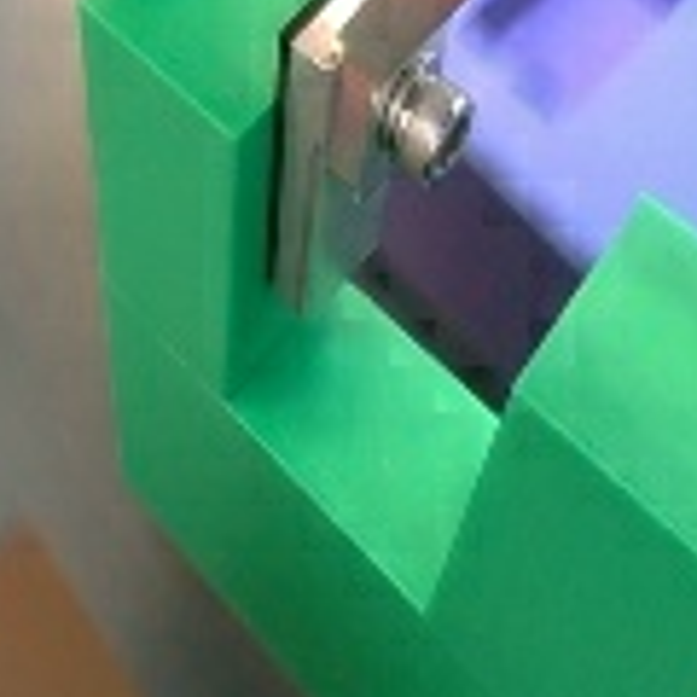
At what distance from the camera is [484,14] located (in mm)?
255

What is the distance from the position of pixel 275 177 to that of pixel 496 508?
47 mm

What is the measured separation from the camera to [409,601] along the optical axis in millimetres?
150

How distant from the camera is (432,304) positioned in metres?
0.26

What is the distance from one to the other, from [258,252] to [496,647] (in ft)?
0.19

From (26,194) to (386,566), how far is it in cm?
16.4

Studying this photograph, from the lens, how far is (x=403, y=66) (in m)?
0.12

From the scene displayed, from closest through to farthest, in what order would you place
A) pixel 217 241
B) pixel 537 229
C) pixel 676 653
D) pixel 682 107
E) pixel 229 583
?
pixel 676 653 → pixel 217 241 → pixel 229 583 → pixel 537 229 → pixel 682 107

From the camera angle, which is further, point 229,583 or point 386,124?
point 229,583

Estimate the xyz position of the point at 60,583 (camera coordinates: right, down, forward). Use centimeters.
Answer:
(-3.8, 2.3, 11.4)

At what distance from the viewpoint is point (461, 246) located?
24.4cm

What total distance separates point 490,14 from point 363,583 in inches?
5.69

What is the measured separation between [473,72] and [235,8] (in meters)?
0.12

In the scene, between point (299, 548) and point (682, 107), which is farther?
point (682, 107)

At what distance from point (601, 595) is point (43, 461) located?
15.7 centimetres

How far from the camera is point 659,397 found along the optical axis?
11.1 cm

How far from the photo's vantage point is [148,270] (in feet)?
0.51

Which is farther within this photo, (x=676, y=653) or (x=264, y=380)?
(x=264, y=380)

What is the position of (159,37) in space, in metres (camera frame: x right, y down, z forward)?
(-0.027, -0.033, 0.127)

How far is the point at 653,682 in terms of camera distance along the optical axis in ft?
0.39

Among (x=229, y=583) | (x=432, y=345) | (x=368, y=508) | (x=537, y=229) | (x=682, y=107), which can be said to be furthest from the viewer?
(x=432, y=345)

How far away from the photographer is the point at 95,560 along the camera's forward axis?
221 mm

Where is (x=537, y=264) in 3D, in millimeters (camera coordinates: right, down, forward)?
(44, -15, 227)
